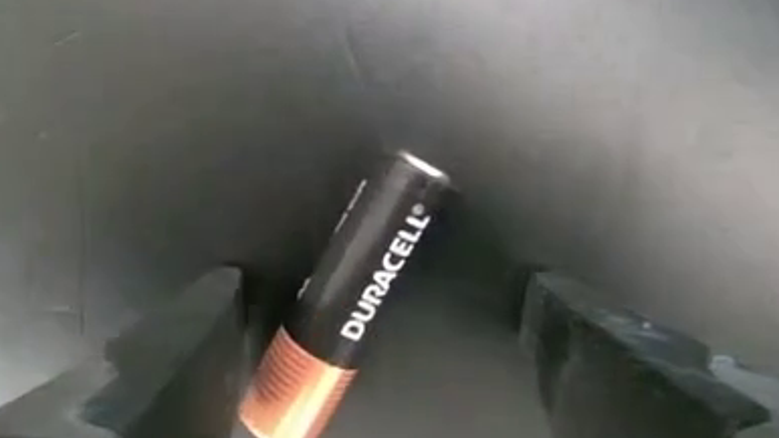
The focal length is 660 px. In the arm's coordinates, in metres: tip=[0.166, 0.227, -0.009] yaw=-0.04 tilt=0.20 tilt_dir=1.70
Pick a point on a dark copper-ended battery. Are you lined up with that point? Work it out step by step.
Dark copper-ended battery: pixel (350, 305)
Spot straight below the gripper: (382, 299)
Error right in the picture ~ -0.005 m
Error up in the picture ~ 0.000 m
Picture right, in the arm's axes = (cos(yaw), sin(yaw)) = (cos(-0.04), sin(-0.04)) = (0.999, -0.040)
Picture up, in the arm's axes = (-sin(yaw), cos(yaw)) = (0.040, 0.999)
Move = error right * picture right + error up * picture up = -0.005 * (0.999, -0.040) + 0.000 * (0.040, 0.999) = (-0.005, 0.000) m
Target = tip + move = (0.166, 0.227) + (-0.005, 0.000) = (0.161, 0.227) m
Distance to move = sqrt((-0.005)**2 + 0.000**2) = 0.005 m
Lined up (within 0.02 m)? 0.005 < 0.02, so yes
